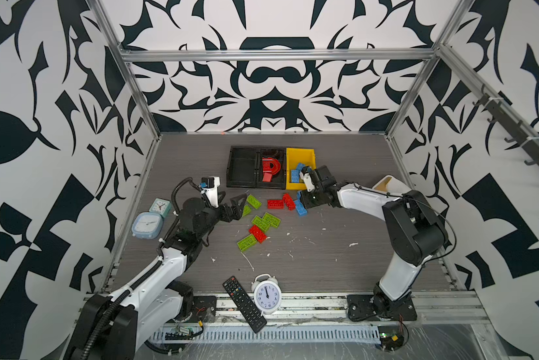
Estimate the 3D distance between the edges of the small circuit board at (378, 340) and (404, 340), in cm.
7.1
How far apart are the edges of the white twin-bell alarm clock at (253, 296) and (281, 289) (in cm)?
8.8
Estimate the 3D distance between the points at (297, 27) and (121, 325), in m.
0.962
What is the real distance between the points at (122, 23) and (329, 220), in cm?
104.4
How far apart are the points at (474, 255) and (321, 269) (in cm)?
48.4
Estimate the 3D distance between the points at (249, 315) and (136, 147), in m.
0.832
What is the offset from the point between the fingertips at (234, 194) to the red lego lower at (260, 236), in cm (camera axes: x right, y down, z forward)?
8.7, 16.1, 5.8
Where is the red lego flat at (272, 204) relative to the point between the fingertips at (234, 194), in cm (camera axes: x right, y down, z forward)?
13.3, 6.1, 14.9
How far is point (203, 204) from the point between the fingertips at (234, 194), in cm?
19.1
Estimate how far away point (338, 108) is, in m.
1.196
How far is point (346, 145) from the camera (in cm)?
125.0
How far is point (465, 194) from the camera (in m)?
0.827
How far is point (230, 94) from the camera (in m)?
1.123
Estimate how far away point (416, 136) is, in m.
1.080
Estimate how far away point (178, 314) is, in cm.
63.9
